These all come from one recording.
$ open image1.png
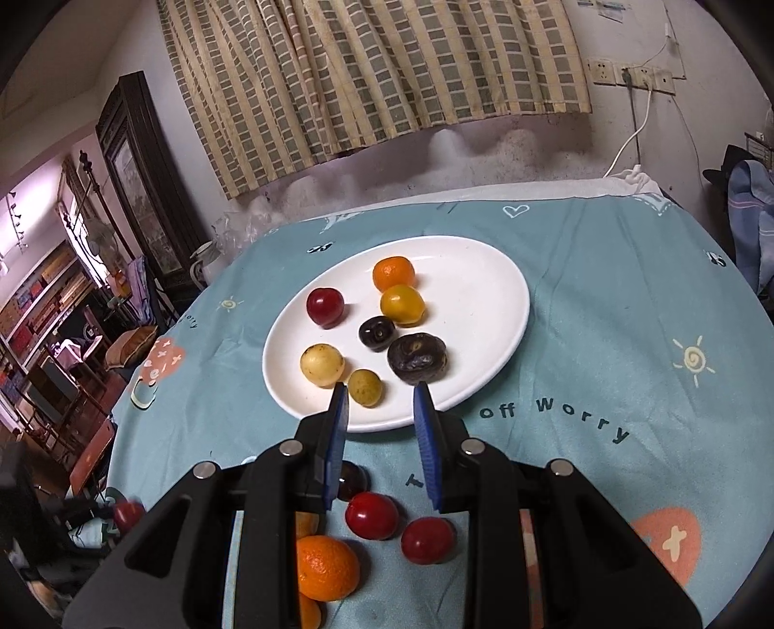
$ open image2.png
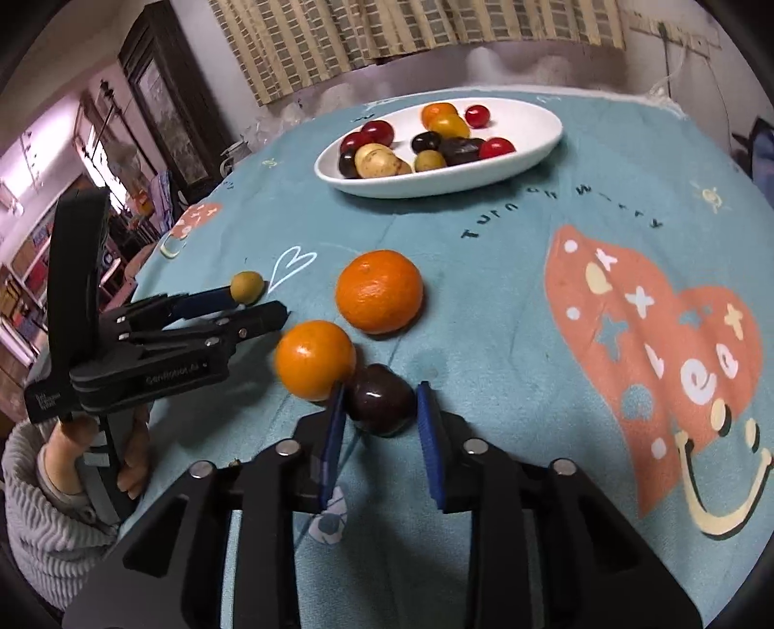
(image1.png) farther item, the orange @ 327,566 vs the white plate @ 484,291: white plate
